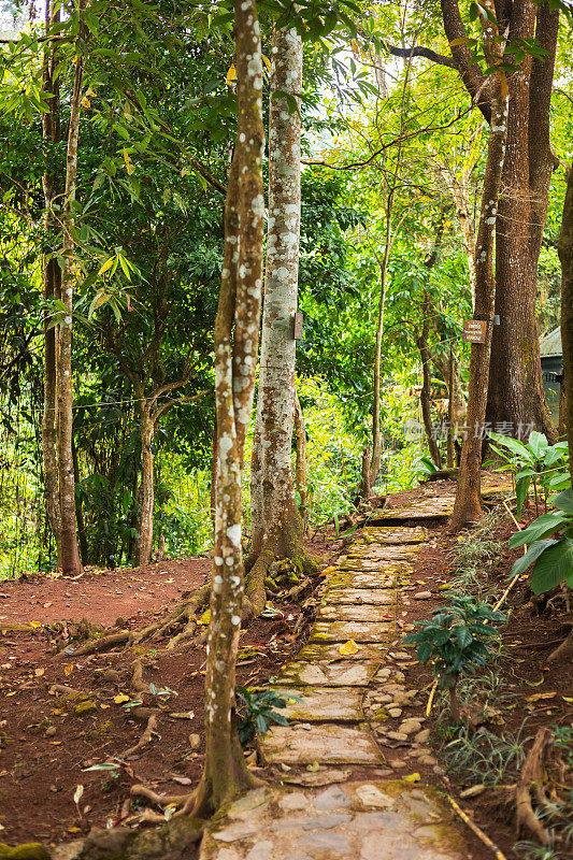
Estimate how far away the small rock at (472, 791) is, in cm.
207.8
